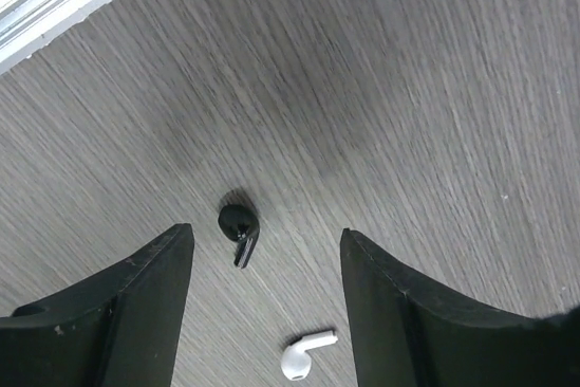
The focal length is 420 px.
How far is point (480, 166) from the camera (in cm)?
16.8
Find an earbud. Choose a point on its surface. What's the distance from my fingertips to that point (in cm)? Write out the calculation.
Where the fingertips would meet: at (264, 235), depth ~ 14.9 cm
Earbud: at (295, 363), depth ~ 20.9 cm
Ahead = object depth - fingertip depth = 20.9 - 14.9 = 6.0 cm
Right of the fingertips ~ 1.5 cm
Down from the fingertips ~ 7.2 cm
Straight-line distance = sqrt(ahead**2 + right**2 + down**2) = sqrt(6.0**2 + 1.5**2 + 7.2**2) = 9.5 cm
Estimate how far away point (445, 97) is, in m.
0.154
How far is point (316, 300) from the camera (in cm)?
20.1
